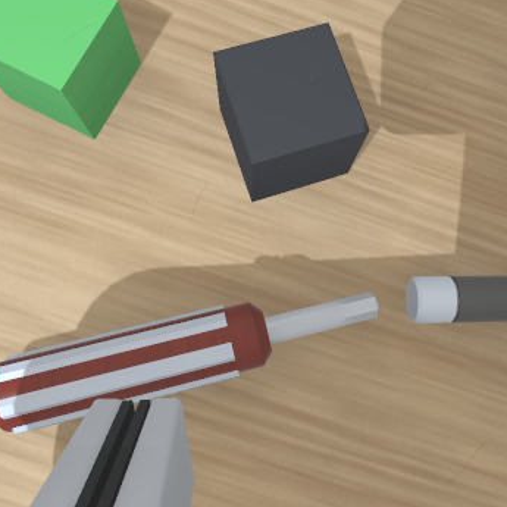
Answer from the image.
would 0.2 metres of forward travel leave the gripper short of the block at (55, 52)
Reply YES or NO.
NO
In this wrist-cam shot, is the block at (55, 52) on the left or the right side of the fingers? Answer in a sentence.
To bring the tool in line with the block at (55, 52), nudge it left.
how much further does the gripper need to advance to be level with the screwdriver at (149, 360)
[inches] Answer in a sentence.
The remaining forward travel before the fingers are even with the screwdriver at (149, 360) is 1.8 inches.
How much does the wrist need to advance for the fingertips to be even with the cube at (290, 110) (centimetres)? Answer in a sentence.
Moving straight along its axis, the tool tip reaches the level of the cube at (290, 110) after 7.6 centimetres.
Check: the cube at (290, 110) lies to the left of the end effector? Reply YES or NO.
NO
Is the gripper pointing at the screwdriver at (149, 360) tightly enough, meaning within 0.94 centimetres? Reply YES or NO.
NO
